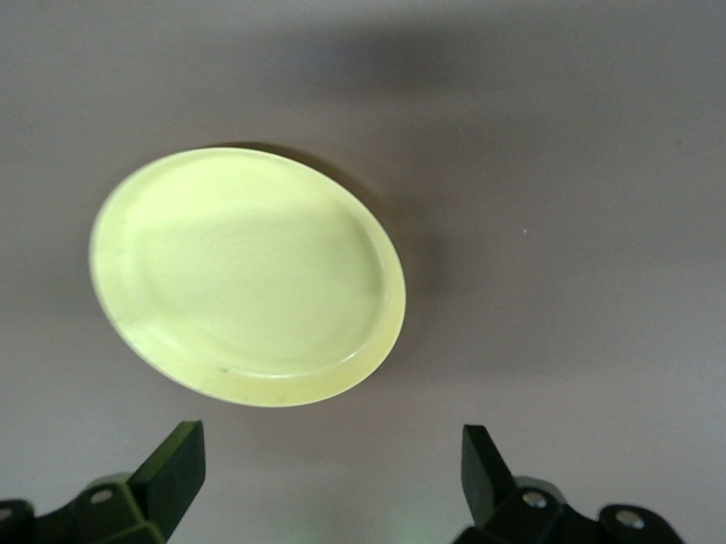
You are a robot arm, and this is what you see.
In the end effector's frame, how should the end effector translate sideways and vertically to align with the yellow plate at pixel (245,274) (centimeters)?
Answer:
left 6, up 5
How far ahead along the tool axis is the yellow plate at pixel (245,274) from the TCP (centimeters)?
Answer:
12
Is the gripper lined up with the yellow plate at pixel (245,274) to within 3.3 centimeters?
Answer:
no
